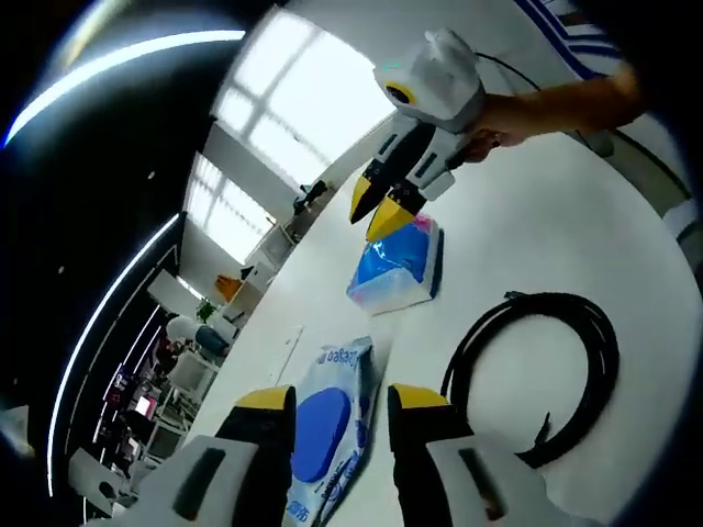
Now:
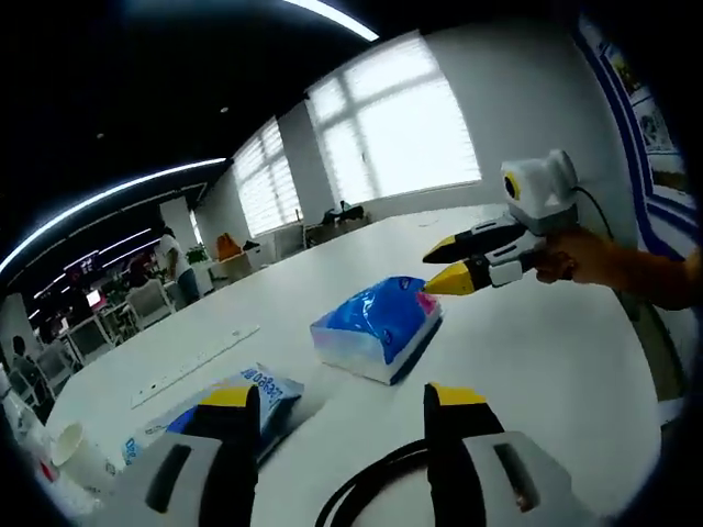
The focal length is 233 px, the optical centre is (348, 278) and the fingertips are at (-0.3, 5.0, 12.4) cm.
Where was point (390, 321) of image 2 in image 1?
[403, 251]
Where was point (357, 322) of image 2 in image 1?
[379, 265]
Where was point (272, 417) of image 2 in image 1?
[361, 374]
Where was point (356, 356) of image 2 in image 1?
[394, 293]
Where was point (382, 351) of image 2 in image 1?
[411, 275]
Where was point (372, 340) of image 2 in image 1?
[399, 272]
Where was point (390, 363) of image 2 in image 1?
[422, 281]
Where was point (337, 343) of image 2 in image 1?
[374, 292]
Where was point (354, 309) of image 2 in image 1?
[371, 258]
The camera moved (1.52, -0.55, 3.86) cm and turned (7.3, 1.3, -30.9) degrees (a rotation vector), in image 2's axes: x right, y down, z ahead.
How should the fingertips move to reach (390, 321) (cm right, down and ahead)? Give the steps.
Match in image 1: (403, 251)
Lens distortion: small
Without the rotation = (403, 251) rotated by (-7.3, -1.3, 30.9) degrees = (396, 310)
Shift in y = 310 - 321 = -11 px
Pixels from centre = 310 - 278 = 32 px
Depth = (focal length * move down - pixels from centre * move ahead) / shift = (233 * (-0.55) - 32 * 3.86) / (-11) = (-128.15 - 123.52) / (-11) = -251.67 / (-11) = 22.9 cm
Right of the camera = (x - centre x) * depth / focal length = (390 - 348) * 22.9 / 233 = 4.1 cm
Down from the camera = (y - centre y) * depth / focal length = (321 - 278) * 22.9 / 233 = 4.2 cm
From the fingertips = (right, down, depth) - fingertips = (4.1, 4.2, 22.9) - (-0.3, 5.0, 12.4) = (4.4, -0.8, 10.5) cm
Would the fingertips close on that exact spot? no
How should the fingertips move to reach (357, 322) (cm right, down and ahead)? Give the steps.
Match in image 1: (379, 265)
Lens distortion: small
Without the rotation = (379, 265) rotated by (-7.3, -1.3, 30.9) degrees = (368, 310)
Shift in y = 310 - 322 = -12 px
Pixels from centre = 310 - 278 = 32 px
Depth = (focal length * move down - pixels from centre * move ahead) / shift = (233 * (-0.55) - 32 * 3.86) / (-12) = (-128.15 - 123.52) / (-12) = -251.67 / (-12) = 21.0 cm
Right of the camera = (x - centre x) * depth / focal length = (357 - 348) * 21.0 / 233 = 0.8 cm
Down from the camera = (y - centre y) * depth / focal length = (322 - 278) * 21.0 / 233 = 4.0 cm
From the fingertips = (right, down, depth) - fingertips = (0.8, 4.0, 21.0) - (-0.3, 5.0, 12.4) = (1.1, -1.0, 8.6) cm
Would the fingertips close on that exact spot? no
